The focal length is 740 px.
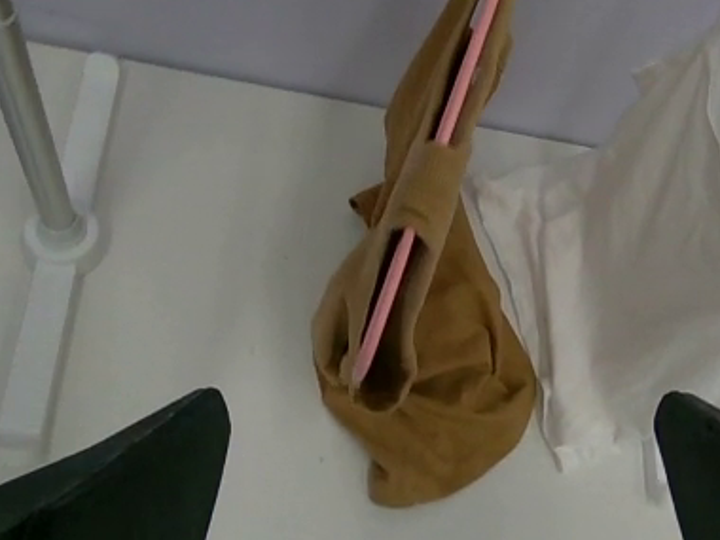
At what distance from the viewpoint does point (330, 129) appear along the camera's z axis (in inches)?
29.18

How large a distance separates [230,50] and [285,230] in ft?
0.592

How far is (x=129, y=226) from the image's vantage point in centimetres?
66.3

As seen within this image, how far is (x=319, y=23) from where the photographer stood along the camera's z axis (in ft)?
2.220

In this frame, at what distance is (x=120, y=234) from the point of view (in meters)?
0.658

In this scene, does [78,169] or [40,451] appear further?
[78,169]

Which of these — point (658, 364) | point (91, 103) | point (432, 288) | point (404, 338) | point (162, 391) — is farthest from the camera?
point (91, 103)

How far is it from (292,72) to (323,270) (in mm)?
203

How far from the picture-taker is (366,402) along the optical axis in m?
0.445

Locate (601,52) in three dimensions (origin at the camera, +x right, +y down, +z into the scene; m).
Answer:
(0.221, -0.200, 0.664)

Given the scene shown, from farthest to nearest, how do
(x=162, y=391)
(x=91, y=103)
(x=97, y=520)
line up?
1. (x=91, y=103)
2. (x=162, y=391)
3. (x=97, y=520)

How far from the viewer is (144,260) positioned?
0.650m

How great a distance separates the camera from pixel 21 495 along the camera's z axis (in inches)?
3.77

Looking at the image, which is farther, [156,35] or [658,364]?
[156,35]

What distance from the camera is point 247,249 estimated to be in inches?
26.30

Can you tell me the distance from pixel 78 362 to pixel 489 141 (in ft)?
1.442

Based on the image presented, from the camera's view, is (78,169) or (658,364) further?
(78,169)

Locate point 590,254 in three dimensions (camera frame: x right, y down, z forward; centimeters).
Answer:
(21.0, -1.4, 65.4)

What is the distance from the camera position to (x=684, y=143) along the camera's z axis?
0.529m

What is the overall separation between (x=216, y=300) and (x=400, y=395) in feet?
0.834

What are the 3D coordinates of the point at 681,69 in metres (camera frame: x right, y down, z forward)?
(0.240, -0.151, 0.534)

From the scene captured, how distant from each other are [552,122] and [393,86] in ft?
0.554

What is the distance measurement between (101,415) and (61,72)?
0.331 metres
